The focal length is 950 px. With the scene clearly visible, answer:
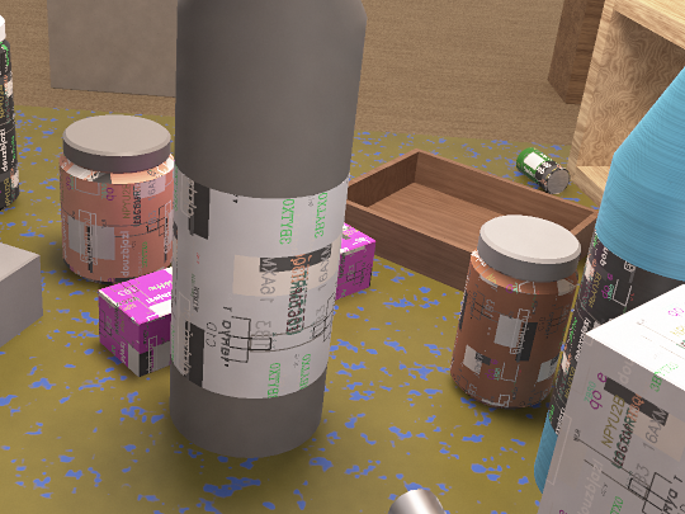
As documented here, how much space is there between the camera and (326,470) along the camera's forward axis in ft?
1.677

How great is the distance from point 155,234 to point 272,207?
224 mm

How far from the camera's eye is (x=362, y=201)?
2.579ft

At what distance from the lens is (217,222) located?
0.449 metres

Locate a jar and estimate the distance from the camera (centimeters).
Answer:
(116, 198), 61.6 centimeters

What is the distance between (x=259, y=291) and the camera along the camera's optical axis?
463mm

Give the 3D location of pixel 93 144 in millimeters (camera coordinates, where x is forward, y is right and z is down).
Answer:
(614, -162, -73)

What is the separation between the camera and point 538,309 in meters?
0.535

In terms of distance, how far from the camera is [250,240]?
0.449 meters

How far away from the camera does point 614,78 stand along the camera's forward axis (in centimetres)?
85.6

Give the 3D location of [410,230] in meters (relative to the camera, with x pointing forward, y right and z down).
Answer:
(0.704, 0.050, -0.020)

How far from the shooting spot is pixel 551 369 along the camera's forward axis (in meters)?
0.568
